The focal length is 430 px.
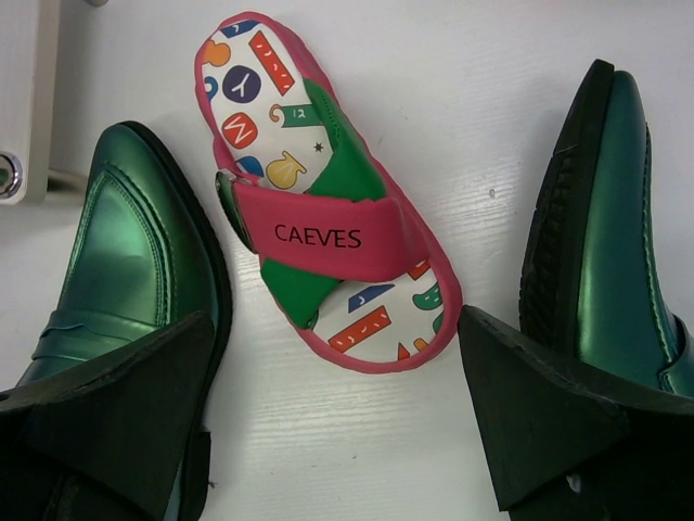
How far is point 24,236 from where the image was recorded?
35.3 cm

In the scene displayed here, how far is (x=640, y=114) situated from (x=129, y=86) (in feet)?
1.13

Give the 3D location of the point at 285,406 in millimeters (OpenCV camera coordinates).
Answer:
(-46, 103, 308)

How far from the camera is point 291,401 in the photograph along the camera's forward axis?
30.7 cm

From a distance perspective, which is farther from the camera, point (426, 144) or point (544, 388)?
point (426, 144)

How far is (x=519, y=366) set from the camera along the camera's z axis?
0.315 ft

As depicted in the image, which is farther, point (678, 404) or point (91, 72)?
point (91, 72)

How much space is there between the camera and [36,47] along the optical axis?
0.28 meters

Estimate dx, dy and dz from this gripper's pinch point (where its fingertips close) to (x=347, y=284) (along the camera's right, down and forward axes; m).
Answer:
(0.004, -0.006, 0.116)

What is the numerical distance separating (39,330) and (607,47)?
1.530ft

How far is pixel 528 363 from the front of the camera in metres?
0.09

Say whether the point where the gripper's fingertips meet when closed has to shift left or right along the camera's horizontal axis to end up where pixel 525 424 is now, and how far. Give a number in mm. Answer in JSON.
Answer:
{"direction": "right", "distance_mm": 44}

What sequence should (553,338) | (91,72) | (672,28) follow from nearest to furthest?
1. (553,338)
2. (672,28)
3. (91,72)

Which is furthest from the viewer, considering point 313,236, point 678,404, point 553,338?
point 313,236

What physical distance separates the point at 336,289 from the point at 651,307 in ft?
0.53

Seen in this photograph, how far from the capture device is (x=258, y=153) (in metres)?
0.27

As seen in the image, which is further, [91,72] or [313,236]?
[91,72]

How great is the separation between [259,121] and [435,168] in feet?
0.39

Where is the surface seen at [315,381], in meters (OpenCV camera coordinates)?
(-0.024, 0.083, 0.303)

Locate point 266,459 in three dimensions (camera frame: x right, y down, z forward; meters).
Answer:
(-0.060, 0.143, 0.311)

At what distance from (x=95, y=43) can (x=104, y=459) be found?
0.37 m

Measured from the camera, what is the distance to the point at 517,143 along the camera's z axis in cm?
27.6

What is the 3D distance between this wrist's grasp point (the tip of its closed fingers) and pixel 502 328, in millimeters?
57

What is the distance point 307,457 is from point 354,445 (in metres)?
0.04

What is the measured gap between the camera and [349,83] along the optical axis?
0.977 ft

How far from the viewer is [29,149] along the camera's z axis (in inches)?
10.82

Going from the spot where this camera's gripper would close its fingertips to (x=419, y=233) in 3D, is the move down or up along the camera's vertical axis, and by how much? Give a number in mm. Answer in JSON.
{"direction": "up", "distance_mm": 37}
